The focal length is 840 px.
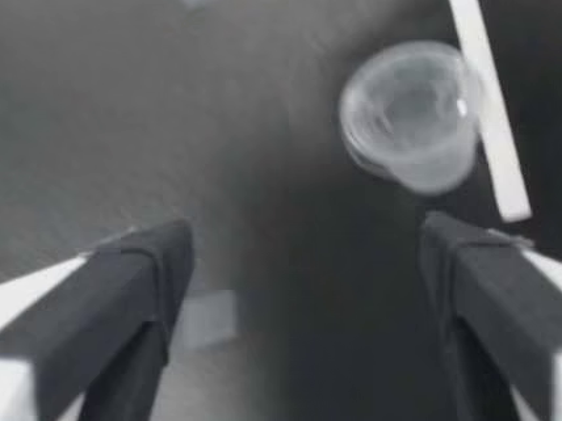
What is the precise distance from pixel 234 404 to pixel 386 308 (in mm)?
55

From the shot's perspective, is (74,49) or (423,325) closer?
(423,325)

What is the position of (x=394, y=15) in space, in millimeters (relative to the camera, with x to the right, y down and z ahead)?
(42, -72, 311)

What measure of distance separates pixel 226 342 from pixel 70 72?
162 mm

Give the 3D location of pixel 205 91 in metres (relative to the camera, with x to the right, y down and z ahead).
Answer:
(-0.029, -0.047, 0.328)

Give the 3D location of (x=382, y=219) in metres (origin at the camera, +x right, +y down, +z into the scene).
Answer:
(0.032, 0.003, 0.267)

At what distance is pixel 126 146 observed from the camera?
0.329 m

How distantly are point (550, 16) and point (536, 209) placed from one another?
7.7cm

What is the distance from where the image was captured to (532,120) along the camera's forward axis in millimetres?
266

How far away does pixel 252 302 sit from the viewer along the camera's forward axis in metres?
0.269

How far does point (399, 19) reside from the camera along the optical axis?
1.013ft

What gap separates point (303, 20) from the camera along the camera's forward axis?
328mm

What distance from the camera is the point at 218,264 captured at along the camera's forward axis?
282mm

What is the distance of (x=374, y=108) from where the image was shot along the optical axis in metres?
0.269

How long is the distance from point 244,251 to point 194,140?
0.057m

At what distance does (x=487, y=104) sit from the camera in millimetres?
274

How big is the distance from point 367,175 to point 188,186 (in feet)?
0.221

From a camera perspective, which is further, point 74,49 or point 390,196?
point 74,49

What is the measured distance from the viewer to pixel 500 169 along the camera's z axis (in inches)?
10.23

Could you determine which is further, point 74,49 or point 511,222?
point 74,49

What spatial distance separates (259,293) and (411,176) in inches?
2.41
